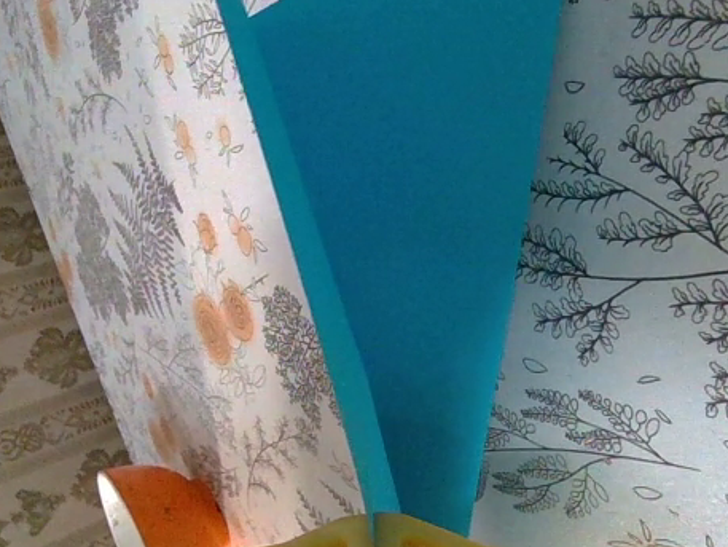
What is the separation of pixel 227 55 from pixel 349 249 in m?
0.117

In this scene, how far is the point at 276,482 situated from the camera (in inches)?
12.15

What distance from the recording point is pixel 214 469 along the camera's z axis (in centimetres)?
38.7

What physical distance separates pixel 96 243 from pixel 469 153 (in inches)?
15.52

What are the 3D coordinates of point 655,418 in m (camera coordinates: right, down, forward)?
(0.060, 0.030, 0.127)

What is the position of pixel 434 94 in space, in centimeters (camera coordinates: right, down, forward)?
(1.5, -3.9, 13.9)

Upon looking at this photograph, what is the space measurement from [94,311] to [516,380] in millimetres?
471

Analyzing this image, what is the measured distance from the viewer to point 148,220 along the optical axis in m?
0.352

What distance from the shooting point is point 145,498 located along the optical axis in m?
0.369

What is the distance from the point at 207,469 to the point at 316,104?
1.034 feet

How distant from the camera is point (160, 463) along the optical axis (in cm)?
50.9

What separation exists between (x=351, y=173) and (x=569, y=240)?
0.052 meters

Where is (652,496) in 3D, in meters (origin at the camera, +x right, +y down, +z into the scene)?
(0.063, 0.048, 0.132)

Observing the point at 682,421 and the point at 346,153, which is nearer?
the point at 682,421

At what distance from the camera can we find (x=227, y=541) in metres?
0.401

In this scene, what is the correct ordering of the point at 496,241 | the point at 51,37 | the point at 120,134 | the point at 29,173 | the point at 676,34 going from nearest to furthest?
the point at 676,34, the point at 496,241, the point at 120,134, the point at 51,37, the point at 29,173

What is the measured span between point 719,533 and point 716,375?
0.035 m

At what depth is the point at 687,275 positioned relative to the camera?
114mm

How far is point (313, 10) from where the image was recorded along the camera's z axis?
0.149 meters

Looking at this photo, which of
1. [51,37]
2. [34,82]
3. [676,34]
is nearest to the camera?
[676,34]

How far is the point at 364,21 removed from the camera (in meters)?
0.144

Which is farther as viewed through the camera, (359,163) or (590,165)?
(359,163)

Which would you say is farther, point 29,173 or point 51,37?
point 29,173
